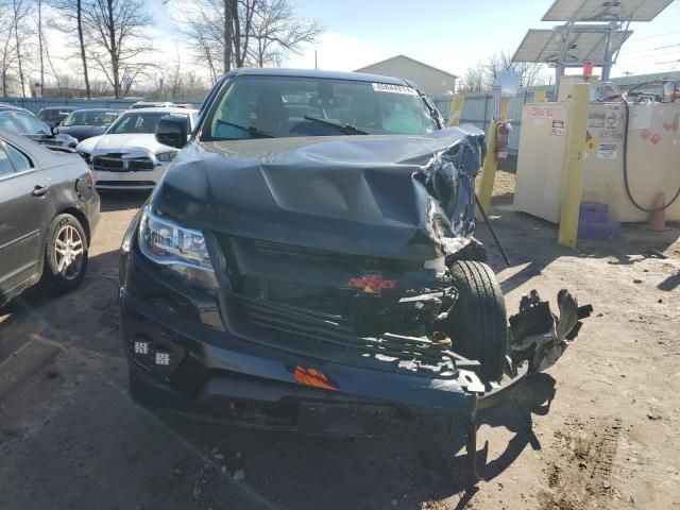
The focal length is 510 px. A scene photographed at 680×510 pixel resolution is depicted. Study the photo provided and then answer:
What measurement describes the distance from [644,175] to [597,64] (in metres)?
6.31

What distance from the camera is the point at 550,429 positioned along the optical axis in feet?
9.37

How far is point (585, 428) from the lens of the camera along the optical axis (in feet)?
9.45

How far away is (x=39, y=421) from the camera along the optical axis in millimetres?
2768

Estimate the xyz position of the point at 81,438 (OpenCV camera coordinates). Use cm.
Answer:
(-133, 94, 263)

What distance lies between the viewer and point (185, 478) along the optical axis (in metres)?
2.37

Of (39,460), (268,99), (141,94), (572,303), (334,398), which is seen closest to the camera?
(334,398)

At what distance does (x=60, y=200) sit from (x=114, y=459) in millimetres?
2707

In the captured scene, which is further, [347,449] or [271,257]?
[347,449]

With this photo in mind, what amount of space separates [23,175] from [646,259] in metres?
6.61

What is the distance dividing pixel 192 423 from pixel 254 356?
3.30 feet

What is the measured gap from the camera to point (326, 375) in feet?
6.32

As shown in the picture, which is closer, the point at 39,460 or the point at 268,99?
the point at 39,460

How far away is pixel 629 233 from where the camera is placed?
748 centimetres

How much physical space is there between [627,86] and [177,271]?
575 inches

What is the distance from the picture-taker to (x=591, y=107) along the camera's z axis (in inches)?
282

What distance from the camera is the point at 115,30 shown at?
116 feet

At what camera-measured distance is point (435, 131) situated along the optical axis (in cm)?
363

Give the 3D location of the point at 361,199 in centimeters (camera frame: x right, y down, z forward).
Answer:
(9, -24, 216)

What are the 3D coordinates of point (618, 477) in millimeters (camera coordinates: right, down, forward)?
(1360, 1085, 2498)

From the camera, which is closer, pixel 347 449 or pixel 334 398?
pixel 334 398

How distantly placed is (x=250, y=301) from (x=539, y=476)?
64.9 inches

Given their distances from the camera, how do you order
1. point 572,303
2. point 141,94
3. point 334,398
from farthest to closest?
point 141,94 → point 572,303 → point 334,398
